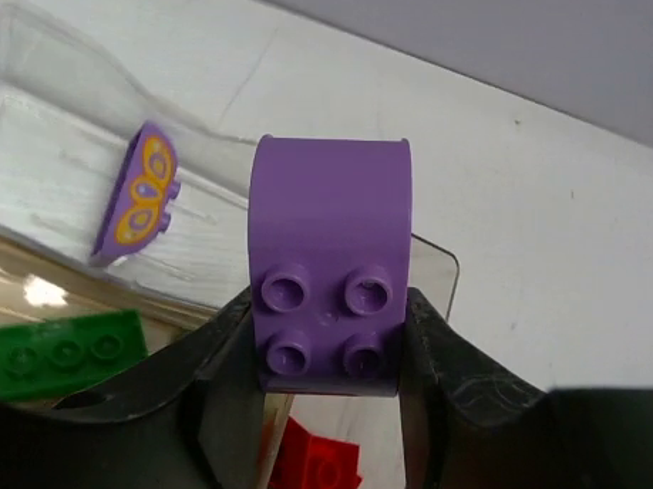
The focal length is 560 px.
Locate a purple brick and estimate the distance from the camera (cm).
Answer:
(332, 263), 11.6 cm

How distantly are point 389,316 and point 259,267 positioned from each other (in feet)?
0.10

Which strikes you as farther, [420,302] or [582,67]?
[582,67]

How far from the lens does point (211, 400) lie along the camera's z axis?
8.4 centimetres

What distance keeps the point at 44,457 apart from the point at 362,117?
1.063ft

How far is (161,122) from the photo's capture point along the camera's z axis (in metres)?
0.29

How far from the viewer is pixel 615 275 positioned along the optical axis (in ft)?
1.55

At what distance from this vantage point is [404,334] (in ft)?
0.37

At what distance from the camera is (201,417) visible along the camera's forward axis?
79mm

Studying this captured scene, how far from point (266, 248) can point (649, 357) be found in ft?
1.62

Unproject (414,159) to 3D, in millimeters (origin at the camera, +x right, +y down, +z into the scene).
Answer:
(59, -56, 370)

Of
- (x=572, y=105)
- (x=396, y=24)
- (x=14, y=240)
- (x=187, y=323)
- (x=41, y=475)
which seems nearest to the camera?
(x=41, y=475)

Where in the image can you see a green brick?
(59,348)

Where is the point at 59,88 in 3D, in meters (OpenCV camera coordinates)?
(-0.124, -0.072, 0.263)

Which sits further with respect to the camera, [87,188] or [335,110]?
[335,110]

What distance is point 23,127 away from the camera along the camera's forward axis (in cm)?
25.5

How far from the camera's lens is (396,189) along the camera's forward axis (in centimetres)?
11.4

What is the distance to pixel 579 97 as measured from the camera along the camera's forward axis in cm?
42.0

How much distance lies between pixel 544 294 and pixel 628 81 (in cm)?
16.7
